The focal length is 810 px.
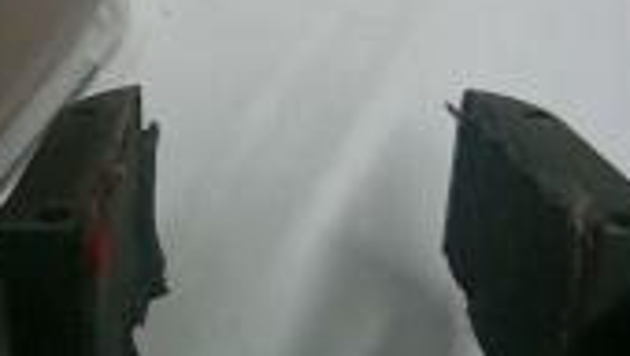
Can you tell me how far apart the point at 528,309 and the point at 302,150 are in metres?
0.05

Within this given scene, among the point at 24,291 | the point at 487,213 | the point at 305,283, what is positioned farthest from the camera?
the point at 305,283

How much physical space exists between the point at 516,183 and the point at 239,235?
48mm

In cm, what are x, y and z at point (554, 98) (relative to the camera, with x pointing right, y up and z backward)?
(4.0, 1.4, -13.9)

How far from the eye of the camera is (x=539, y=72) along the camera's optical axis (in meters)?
0.14

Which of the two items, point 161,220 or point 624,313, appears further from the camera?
point 161,220

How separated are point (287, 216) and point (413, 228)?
1.9cm

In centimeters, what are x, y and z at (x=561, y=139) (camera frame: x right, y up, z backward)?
(2.6, 0.4, -8.8)

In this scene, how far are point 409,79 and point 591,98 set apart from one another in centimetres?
3.1

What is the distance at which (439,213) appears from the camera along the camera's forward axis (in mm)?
126

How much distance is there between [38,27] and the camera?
0.11m

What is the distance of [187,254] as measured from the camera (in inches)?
4.60

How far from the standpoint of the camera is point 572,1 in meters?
0.15

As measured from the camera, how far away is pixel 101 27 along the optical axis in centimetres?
12.6

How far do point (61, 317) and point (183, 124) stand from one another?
66 mm

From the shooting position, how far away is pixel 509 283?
0.09 metres

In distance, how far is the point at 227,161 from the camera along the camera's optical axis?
0.12 meters

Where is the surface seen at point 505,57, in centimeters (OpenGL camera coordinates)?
(3.3, 2.1, -14.3)

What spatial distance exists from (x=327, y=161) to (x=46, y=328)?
6.9cm

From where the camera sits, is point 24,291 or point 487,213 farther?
point 487,213

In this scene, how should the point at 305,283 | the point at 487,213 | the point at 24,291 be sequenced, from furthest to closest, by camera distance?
the point at 305,283 > the point at 487,213 > the point at 24,291

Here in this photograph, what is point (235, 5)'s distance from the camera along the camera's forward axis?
140mm

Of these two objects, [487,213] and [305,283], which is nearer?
[487,213]
